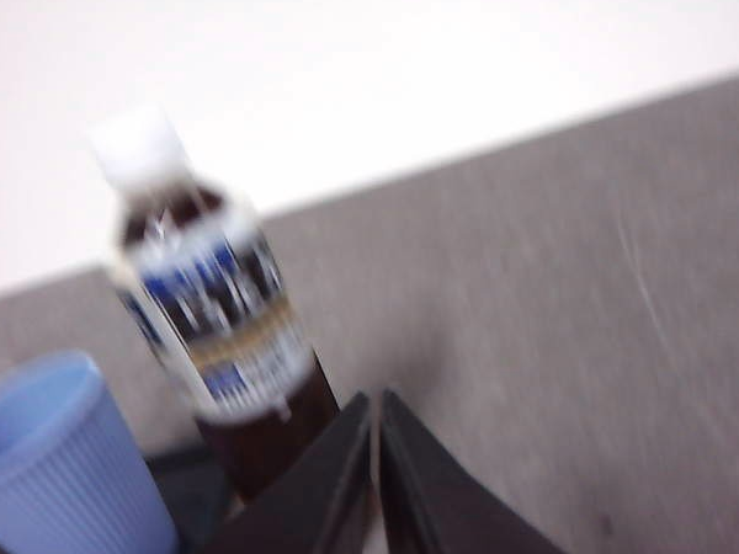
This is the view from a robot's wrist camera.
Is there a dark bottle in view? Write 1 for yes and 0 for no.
1

